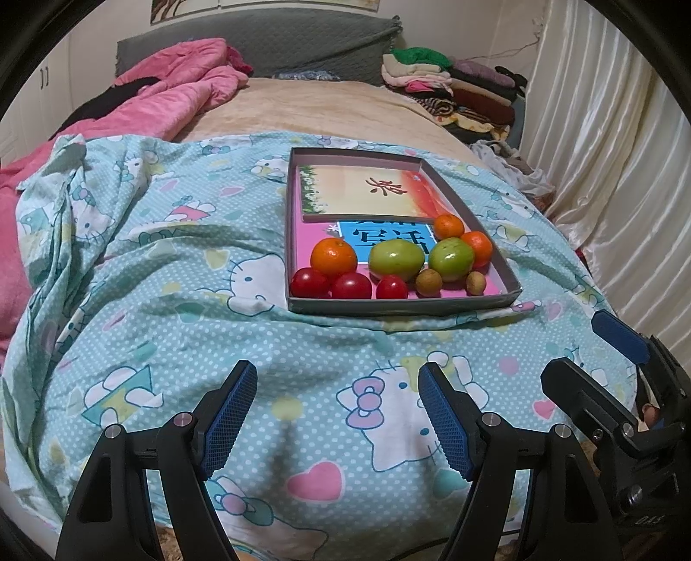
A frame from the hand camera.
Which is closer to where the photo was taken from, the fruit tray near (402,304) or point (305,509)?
That's point (305,509).
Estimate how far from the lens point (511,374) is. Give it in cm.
Roughly 20.1 centimetres from the viewpoint.
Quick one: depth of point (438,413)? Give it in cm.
That's 9.0 centimetres.
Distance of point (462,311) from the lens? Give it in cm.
The depth is 22.3 centimetres.
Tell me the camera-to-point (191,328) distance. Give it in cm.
It's 18.4 centimetres away.
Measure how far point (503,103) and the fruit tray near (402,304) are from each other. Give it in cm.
Straight line: 191.3 centimetres.
